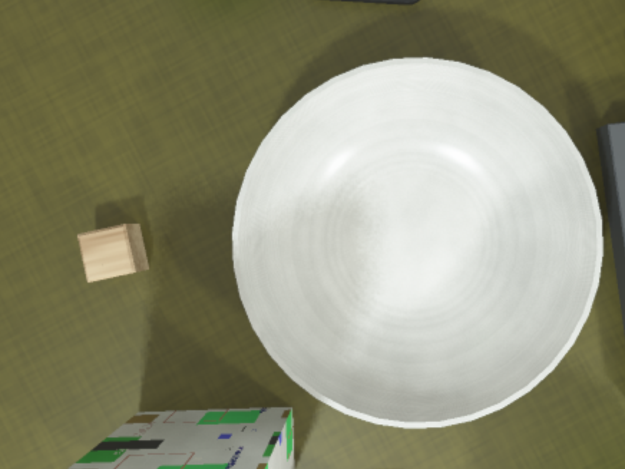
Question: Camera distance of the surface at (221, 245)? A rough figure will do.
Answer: 44 centimeters

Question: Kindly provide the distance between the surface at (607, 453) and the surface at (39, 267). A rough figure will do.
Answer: 35 centimeters

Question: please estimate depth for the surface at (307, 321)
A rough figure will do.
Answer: 41 centimeters

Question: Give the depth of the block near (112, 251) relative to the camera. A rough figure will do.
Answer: 42 centimeters

